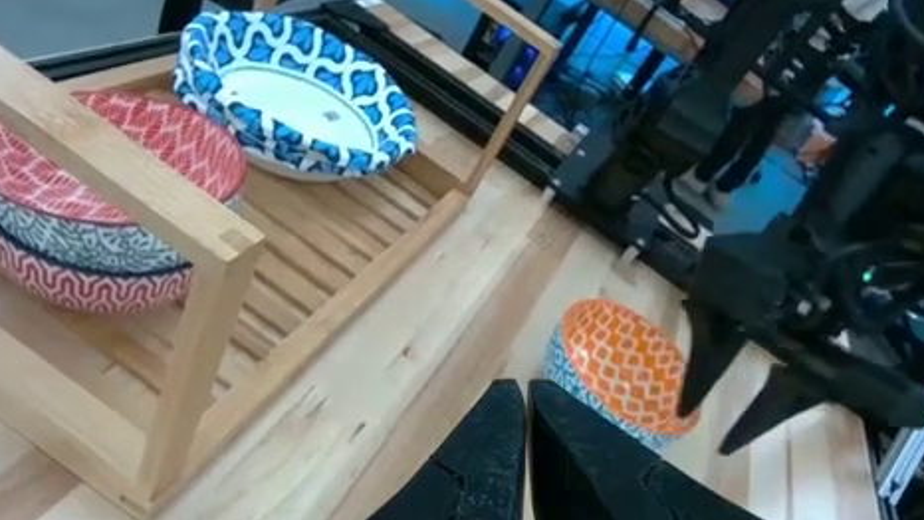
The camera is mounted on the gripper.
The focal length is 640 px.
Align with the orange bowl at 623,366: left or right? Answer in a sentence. Aligning the TCP with the orange bowl at 623,366 requires a shift to the right.
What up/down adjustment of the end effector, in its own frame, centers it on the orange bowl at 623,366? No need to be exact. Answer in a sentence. For the arm to point straight at the orange bowl at 623,366, its up/down shift in the end effector's frame is 0.15 meters down.
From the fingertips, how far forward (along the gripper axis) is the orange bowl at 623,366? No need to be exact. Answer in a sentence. Counting only the direction the gripper points, the orange bowl at 623,366 is ahead of the jaw tips by 0.33 meters.
